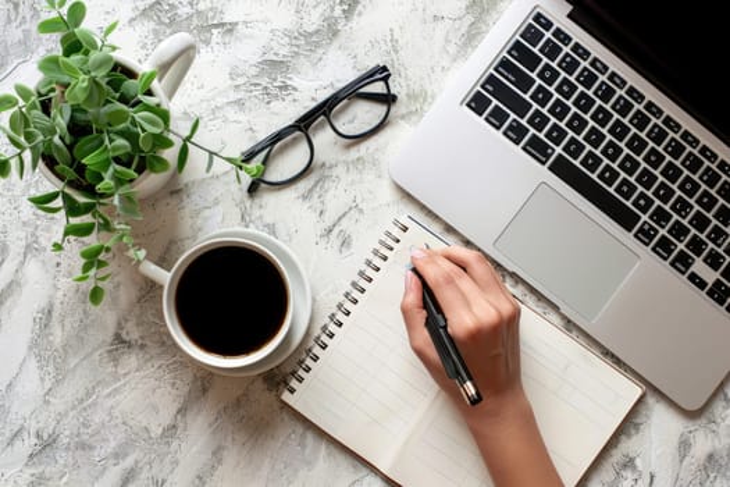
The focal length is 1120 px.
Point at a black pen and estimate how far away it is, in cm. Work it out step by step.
Position in the image: (447, 345)
Endpoints: (412, 267), (473, 405)
Apparent size = sqrt((473 - 412)**2 + (405 - 267)**2) = 151 px
Actual size ~ 12.2 cm
Distance = focal length * actual size / apparent size = 1120 * 12.2 / 151 = 90.5 cm
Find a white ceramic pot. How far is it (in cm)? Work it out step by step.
Position in the image: (164, 92)
Endpoints: (82, 198), (182, 32)
Apparent size = sqrt((182 - 82)**2 + (198 - 32)**2) = 194 px
Actual size ~ 14.6 cm
Distance = focal length * actual size / apparent size = 1120 * 14.6 / 194 = 84.3 cm
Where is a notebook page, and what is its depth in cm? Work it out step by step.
Position in the image: (369, 372)
Endpoints: (355, 450), (402, 244)
Apparent size = sqrt((402 - 355)**2 + (450 - 244)**2) = 211 px
Actual size ~ 18.1 cm
Distance = focal length * actual size / apparent size = 1120 * 18.1 / 211 = 96.1 cm
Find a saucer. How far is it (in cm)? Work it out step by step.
Position in the image: (296, 291)
Endpoints: (267, 234), (282, 361)
Apparent size = sqrt((282 - 267)**2 + (361 - 234)**2) = 128 px
Actual size ~ 10.5 cm
Distance = focal length * actual size / apparent size = 1120 * 10.5 / 128 = 91.9 cm
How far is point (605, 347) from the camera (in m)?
0.96
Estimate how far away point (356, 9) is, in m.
0.98
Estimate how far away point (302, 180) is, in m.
0.98
